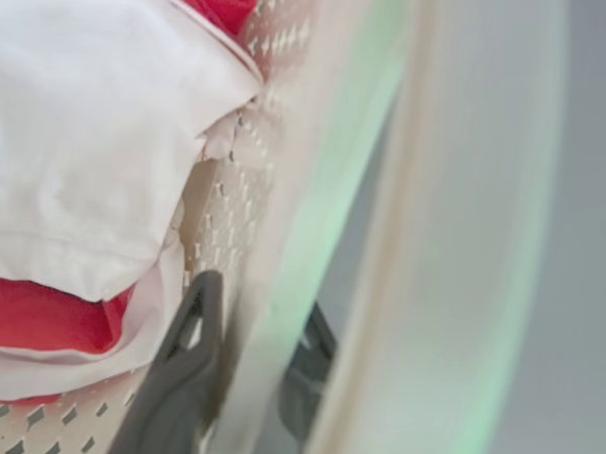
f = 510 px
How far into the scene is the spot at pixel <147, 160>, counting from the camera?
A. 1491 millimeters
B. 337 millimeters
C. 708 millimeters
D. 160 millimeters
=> D
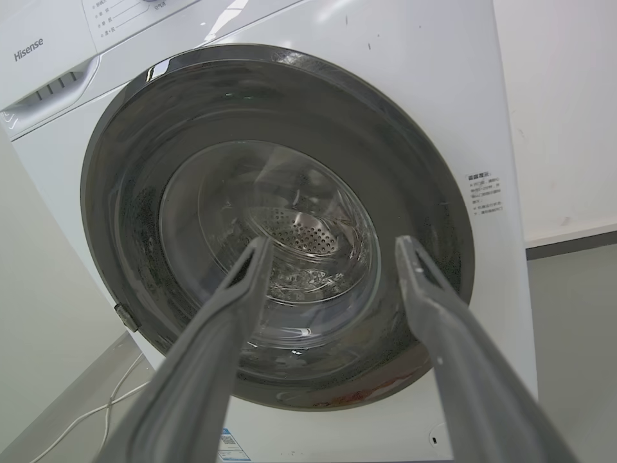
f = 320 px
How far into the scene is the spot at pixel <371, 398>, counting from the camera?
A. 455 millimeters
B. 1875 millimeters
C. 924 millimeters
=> A
